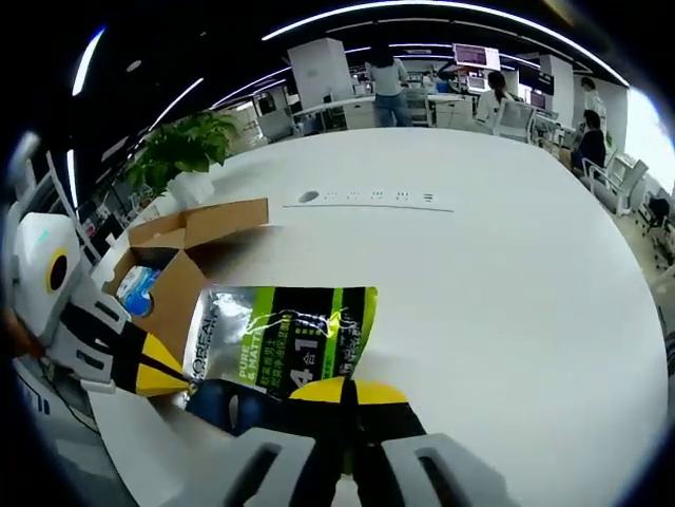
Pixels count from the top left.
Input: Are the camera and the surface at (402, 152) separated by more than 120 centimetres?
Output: No
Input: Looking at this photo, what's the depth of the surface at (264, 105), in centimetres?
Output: Its depth is about 428.0 centimetres.
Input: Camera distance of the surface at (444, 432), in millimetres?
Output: The surface at (444, 432) sits about 120 millimetres away.
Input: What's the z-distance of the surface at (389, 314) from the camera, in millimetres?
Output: The camera is 199 millimetres from the surface at (389, 314).
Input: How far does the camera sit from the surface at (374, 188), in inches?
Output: Its depth is about 14.4 inches.
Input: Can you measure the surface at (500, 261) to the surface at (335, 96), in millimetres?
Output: My estimate is 5315 millimetres.
